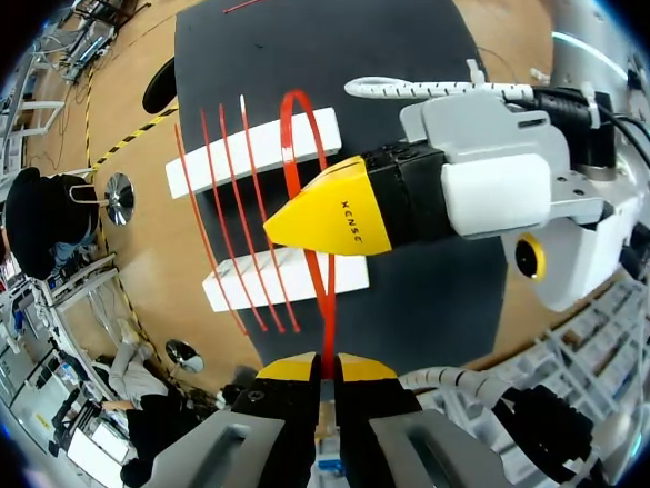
Camera-to-point column 277, row 146 range? Use centimeters. A rough figure will do. Use a full sentence.
Answer: The depth at point column 277, row 146 is 31 centimeters.
Tell me how far it is between point column 246, row 255 and point column 277, row 146. Use centimeters. A rough figure will do. Use a full sentence.
Answer: distance from point column 246, row 255 to point column 277, row 146 is roughly 25 centimeters
Which object lies further away from the lens, point column 415, row 175 or point column 190, row 216? Use a full sentence.
Answer: Of point column 415, row 175 and point column 190, row 216, the more remote from the camera is point column 190, row 216.
Does point column 408, row 350 lie farther from the camera than point column 246, row 255? True or false?
Answer: True
distance point column 190, row 216 and point column 348, row 70
Use centimeters. A rough figure will do. Use a full sentence.
Answer: The actual distance between point column 190, row 216 and point column 348, row 70 is close to 118 centimeters.
Guess how far point column 249, row 89 is from the lens. Use centimeters. A rough figure will do. Use a full sentence.
Answer: In camera coordinates, point column 249, row 89 has a depth of 37 centimeters.
i need the depth for point column 348, row 70
Use centimeters. A rough figure will do. Use a full sentence.
Answer: The depth at point column 348, row 70 is 36 centimeters.
I'm wondering how far point column 249, row 89 is from point column 408, row 350. Use centimeters. A rough figure will do. Use a full sentence.
Answer: Between point column 408, row 350 and point column 249, row 89, the distance is 71 centimeters.
